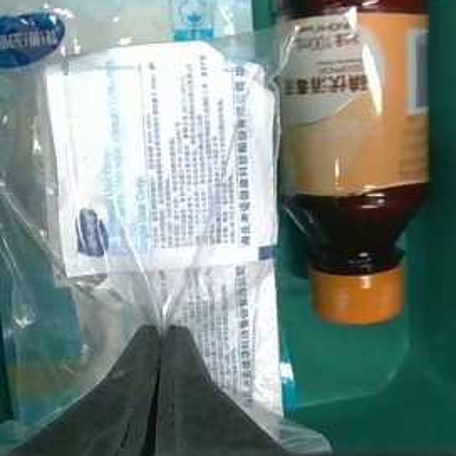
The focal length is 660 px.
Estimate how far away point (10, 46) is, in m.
0.191
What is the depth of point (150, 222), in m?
0.139
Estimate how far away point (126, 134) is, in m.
0.135
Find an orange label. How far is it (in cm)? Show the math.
Position in the image: (352, 77)
Edges: (353, 10), (356, 191)
Size in the image = sqrt((356 - 353)**2 + (191 - 10)**2) = 181 px
Real size ~ 4.8 cm
Distance from the camera = focal length * real size / size in the image = 660 * 4.8 / 181 = 17.5 cm
